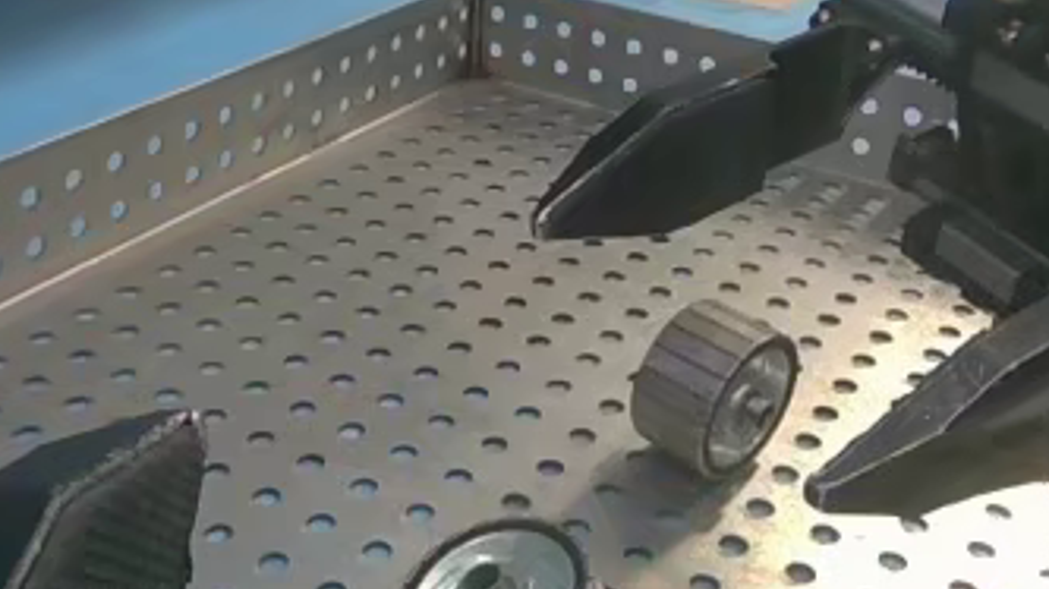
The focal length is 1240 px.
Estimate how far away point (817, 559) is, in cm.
25.6
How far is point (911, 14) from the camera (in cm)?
23.1
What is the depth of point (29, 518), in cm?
7.6
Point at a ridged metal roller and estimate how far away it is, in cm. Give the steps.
Location: (716, 379)
Edges: (673, 454), (754, 319)
Span in the image = √((754 − 673)² + (454 − 319)²) = 157 px
Physical span ≈ 3.4 cm
Distance from the camera = focal length × physical span ÷ span in the image = 1240 × 3.4 ÷ 157 = 26.9 cm
